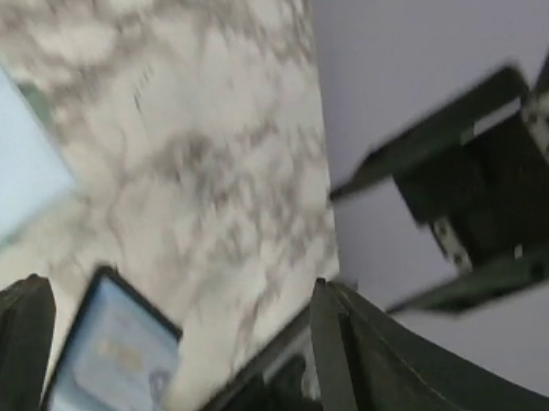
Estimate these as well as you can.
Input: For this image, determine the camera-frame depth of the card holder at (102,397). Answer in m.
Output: roughly 0.365 meters
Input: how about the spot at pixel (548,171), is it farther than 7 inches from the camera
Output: yes
